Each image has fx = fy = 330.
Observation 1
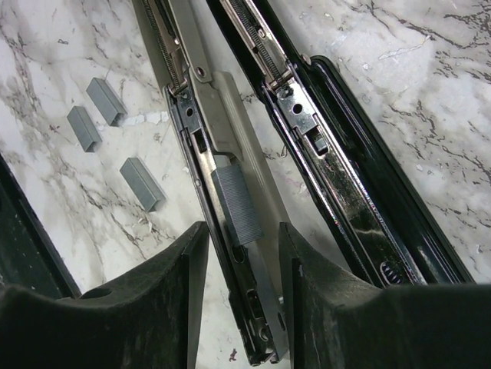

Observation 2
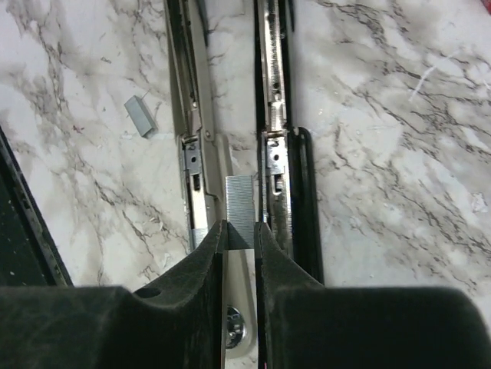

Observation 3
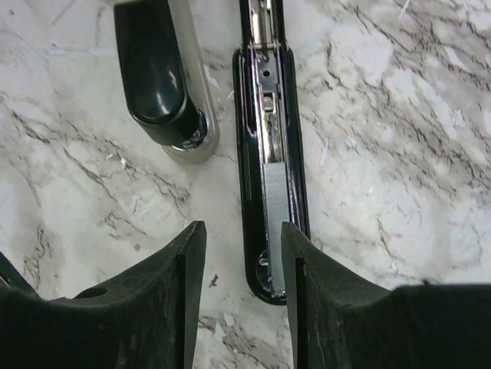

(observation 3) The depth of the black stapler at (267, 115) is 18.1 centimeters.
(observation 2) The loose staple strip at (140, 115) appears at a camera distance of 27.1 centimeters.
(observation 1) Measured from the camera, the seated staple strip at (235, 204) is 14.6 centimeters away.
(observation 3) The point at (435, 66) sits 20.2 centimeters from the camera.
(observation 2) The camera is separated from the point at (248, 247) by 15.1 centimeters.
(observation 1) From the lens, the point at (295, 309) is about 9.0 centimeters away.
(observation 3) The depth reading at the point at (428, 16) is 20.2 centimeters.
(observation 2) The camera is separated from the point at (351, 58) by 22.0 centimeters.
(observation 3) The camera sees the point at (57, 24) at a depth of 21.4 centimeters.
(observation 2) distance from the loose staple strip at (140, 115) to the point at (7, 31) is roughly 22.1 centimeters
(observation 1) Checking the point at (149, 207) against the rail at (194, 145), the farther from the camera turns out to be the point at (149, 207).
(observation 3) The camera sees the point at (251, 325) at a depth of 21.0 centimeters.
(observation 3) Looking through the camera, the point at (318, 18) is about 20.5 centimeters away.
